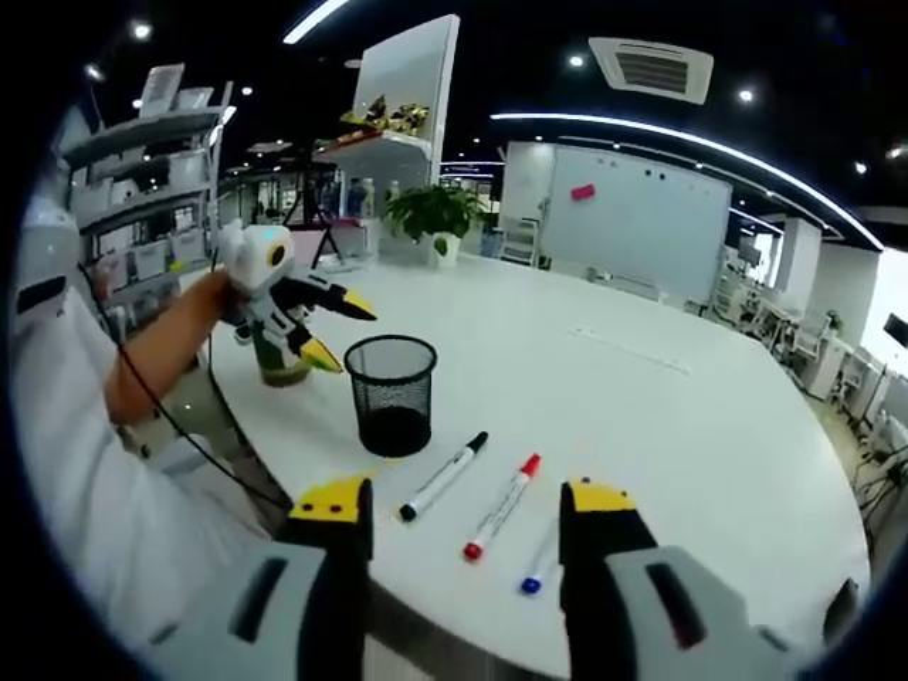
Question: Does the red marker at <502, 505> fail to be nearer the lens than the potted plant?
Answer: no

Question: When rendering a z-buffer whose values increase with distance from the camera, which has the smaller value, the potted plant or the red marker at <502, 505>?
Answer: the red marker

Question: Treating the picture as a map oriented with south at the top, which is further south: the blue marker at <536, 556> or the potted plant?
Answer: the potted plant

